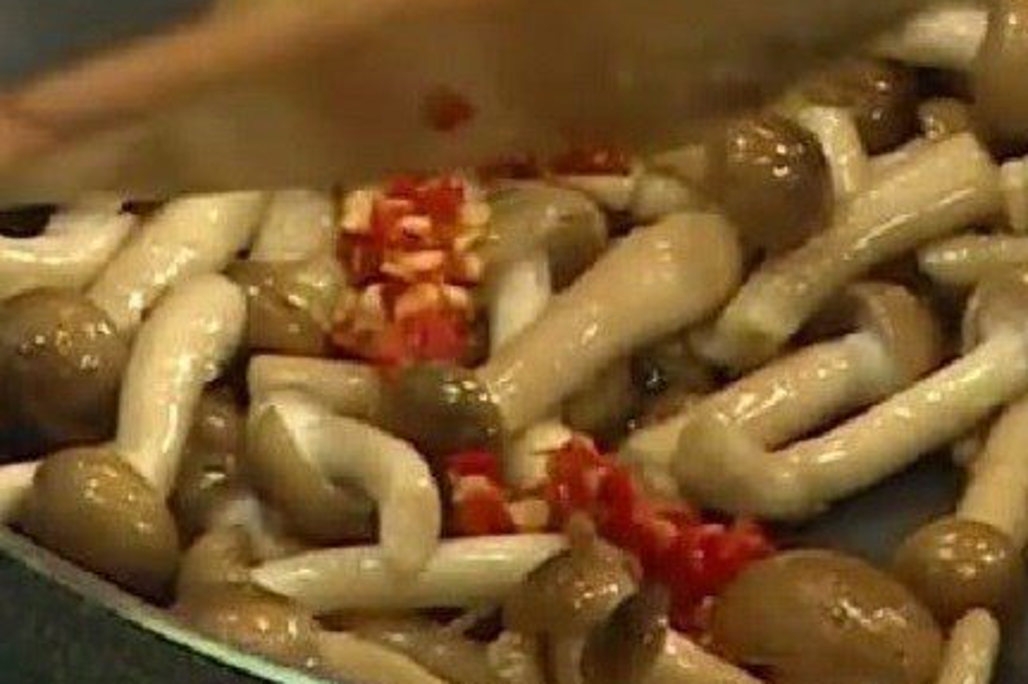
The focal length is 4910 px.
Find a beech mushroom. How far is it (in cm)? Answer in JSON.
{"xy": [919, 415], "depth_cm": 62.2}
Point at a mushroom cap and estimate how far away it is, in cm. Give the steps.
Pixel: (828, 625)
Edges: (716, 599), (940, 649)
Span in the image = sqrt((940 - 716)^2 + (649 - 599)^2) = 230 px
True span ≈ 2.7 cm
Depth = focal length * true span / span in the image = 4910 * 2.7 / 230 = 57.6 cm
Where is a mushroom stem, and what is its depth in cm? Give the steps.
Pixel: (409, 592)
Edges: (256, 585), (561, 551)
Span in the image = sqrt((561 - 256)^2 + (585 - 551)^2) = 307 px
True span ≈ 3.7 cm
Depth = focal length * true span / span in the image = 4910 * 3.7 / 307 = 59.2 cm
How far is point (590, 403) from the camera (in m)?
0.621
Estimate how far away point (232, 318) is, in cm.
61.4
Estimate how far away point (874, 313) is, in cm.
63.4
